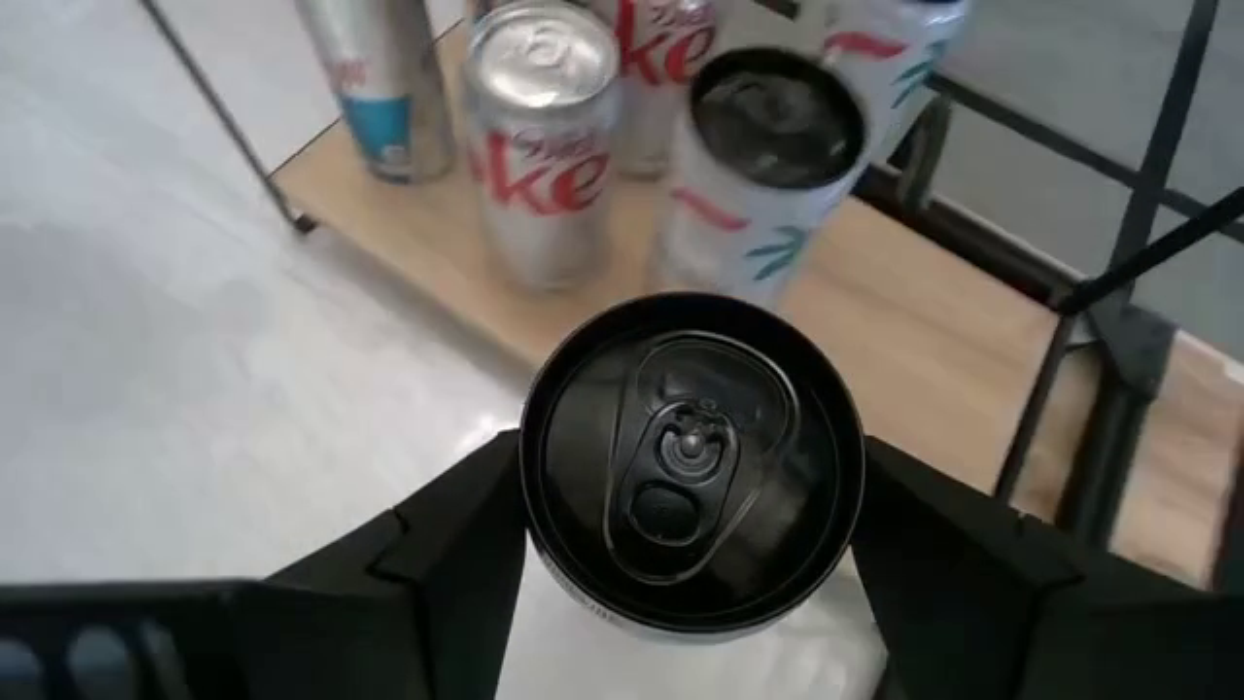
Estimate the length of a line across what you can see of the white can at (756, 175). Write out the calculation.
Real span ≈ 5.1 cm
Edges: (673, 160), (847, 192)
Apparent span = √((847 - 673)² + (192 - 160)²) = 177 px
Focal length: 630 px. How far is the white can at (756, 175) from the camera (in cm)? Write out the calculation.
Distance = focal length · real span / apparent span = 630 · 5.1 / 177 = 18.2 cm
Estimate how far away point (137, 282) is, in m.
0.352
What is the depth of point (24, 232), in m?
0.359
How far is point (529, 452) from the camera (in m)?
0.097
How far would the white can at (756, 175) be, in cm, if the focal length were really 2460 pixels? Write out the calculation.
Distance = focal length · real span / apparent span = 2460 · 5.1 / 177 = 70.9 cm
